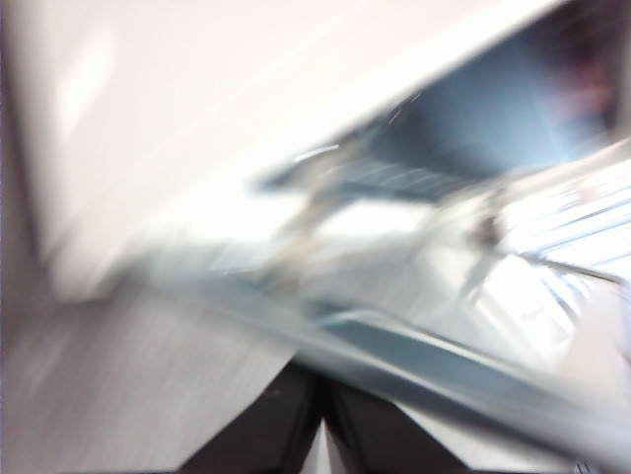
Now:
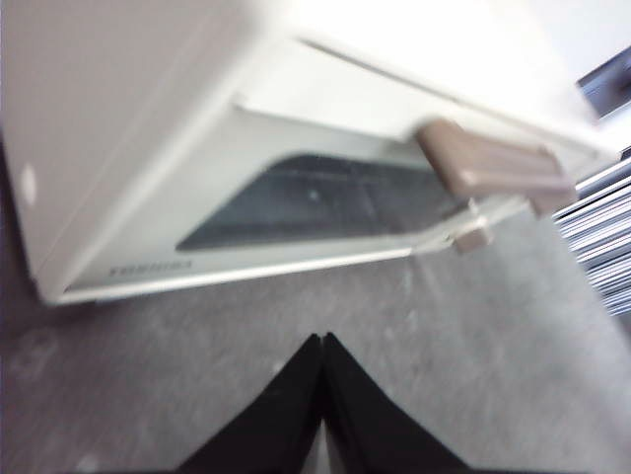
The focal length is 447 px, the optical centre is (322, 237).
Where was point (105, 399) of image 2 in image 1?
[123, 397]
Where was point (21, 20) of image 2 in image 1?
out of view
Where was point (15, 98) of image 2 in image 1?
out of view
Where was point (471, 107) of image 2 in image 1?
out of view
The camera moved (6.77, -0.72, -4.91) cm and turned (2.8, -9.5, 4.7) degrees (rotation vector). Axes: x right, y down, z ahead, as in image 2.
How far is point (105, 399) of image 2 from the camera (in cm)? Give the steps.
Same point in image 1: (123, 397)
Lens distortion: small
Without the rotation = (123, 397) rotated by (-2.8, 9.5, -4.7) degrees = (217, 425)
Shift in x = 217 − 105 = 112 px
Pixels from centre = 217 − 322 = -105 px
Depth = (focal length × move right − pixels from centre × move ahead) ÷ shift = (447 × 6.77 − (-105) × (-4.91)) ÷ 112 = (3026.19 − 515.55) ÷ 112 = 2510.64 ÷ 112 = 22.4 cm
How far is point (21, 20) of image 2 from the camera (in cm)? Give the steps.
Same point in image 1: out of view, so can't triangulate
Estimated depth ≈ 19.5 cm
